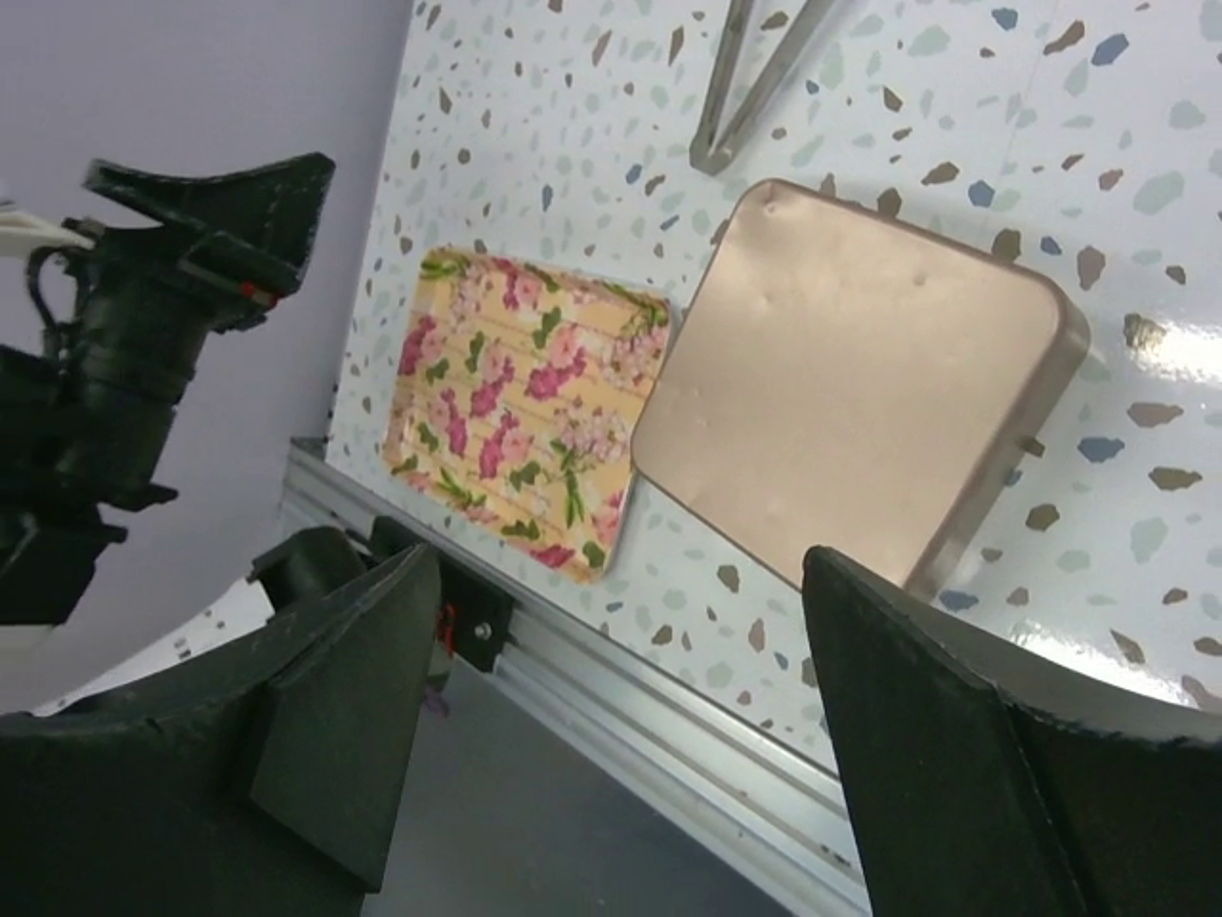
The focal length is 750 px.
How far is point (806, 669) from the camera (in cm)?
45.1
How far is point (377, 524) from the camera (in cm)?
72.6
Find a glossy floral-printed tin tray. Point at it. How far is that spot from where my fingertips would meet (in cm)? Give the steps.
Where the fingertips would meet: at (619, 560), depth ~ 14.9 cm
Glossy floral-printed tin tray: at (527, 363), depth ~ 60.5 cm
Ahead = object depth - fingertip depth = 60.5 - 14.9 = 45.6 cm
Right of the fingertips ~ -7.8 cm
Down from the fingertips ~ -10.3 cm
Total distance = sqrt(ahead**2 + right**2 + down**2) = sqrt(45.6**2 + (-7.8)**2 + (-10.3)**2) = 47.4 cm
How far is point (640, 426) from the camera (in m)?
0.450
